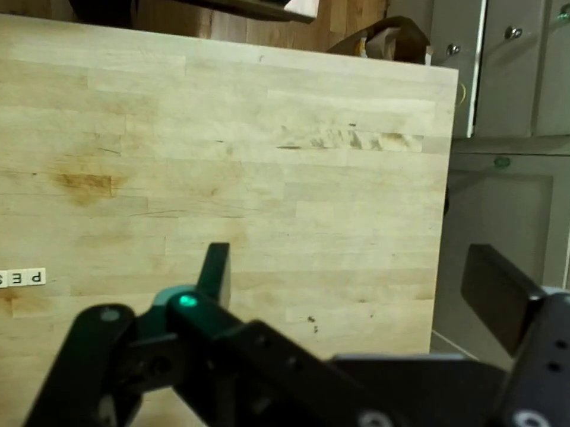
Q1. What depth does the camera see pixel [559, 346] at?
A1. 0.093m.

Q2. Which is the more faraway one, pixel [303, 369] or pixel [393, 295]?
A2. Pixel [393, 295].

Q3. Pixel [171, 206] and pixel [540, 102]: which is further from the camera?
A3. Pixel [540, 102].

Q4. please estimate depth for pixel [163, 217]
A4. 0.508m.

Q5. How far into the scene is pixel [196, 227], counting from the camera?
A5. 0.522m.

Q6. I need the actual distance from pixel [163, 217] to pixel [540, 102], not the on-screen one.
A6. 0.848m.

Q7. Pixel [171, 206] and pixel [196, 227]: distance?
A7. 0.040m.

